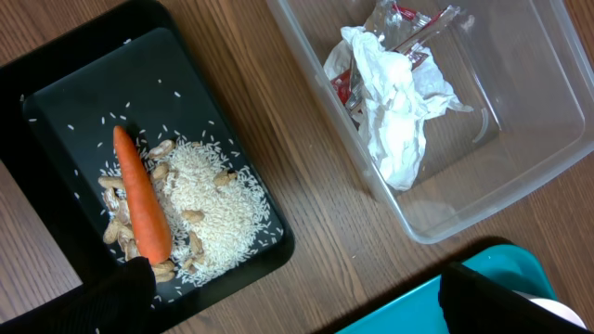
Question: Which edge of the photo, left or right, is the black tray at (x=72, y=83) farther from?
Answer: right

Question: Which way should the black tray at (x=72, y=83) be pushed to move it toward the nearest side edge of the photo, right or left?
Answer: left

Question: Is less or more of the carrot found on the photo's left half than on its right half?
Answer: more

